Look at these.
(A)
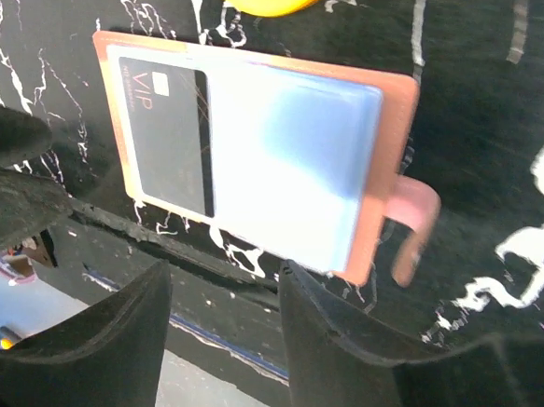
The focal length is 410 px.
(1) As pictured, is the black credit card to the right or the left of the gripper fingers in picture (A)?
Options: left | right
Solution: left
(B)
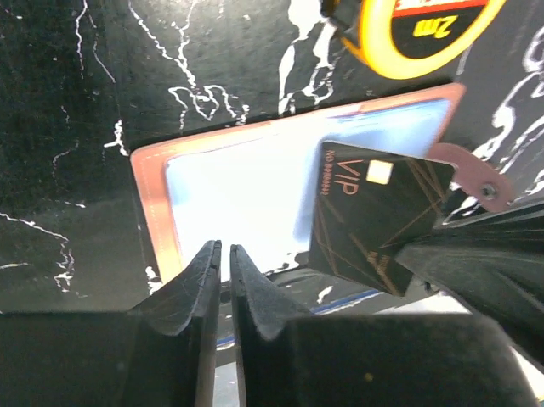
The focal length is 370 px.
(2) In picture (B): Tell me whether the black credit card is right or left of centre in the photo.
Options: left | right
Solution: right
